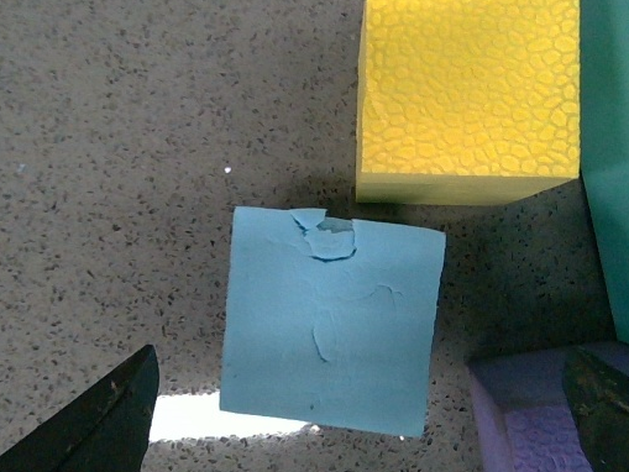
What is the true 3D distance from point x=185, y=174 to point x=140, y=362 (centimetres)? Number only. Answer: 12.0
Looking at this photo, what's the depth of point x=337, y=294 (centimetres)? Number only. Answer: 13.7
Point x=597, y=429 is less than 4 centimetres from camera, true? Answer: no
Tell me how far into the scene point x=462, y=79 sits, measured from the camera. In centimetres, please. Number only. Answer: 13.0
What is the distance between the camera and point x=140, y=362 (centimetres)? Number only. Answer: 8.9
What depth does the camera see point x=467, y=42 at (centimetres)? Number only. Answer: 13.0
